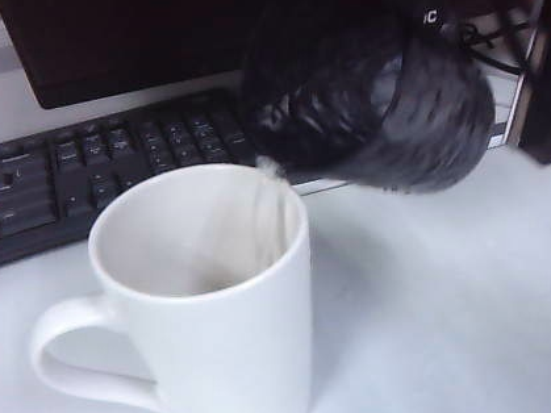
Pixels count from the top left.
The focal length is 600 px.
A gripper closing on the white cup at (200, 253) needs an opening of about 0.100 m.
